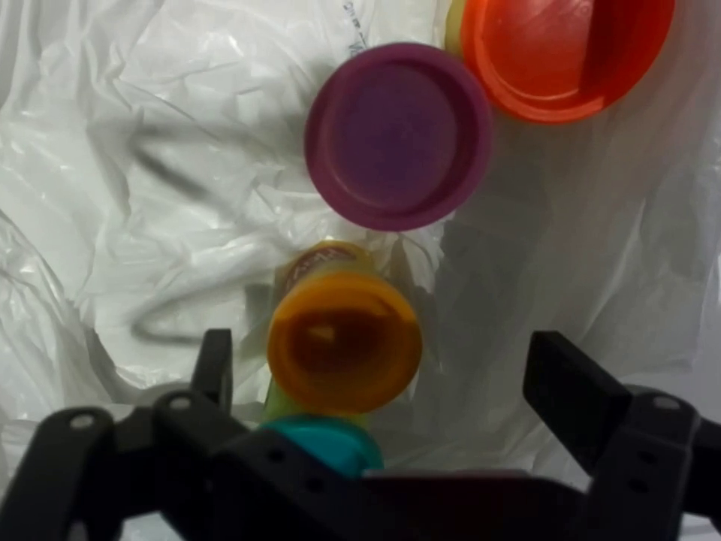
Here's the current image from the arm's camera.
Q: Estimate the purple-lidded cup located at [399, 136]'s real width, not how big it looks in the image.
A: I'd say 5.0 centimetres.
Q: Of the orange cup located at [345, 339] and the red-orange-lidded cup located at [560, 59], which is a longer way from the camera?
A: The more distant is the orange cup.
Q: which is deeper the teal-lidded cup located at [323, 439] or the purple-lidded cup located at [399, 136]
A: The farther one is the teal-lidded cup.
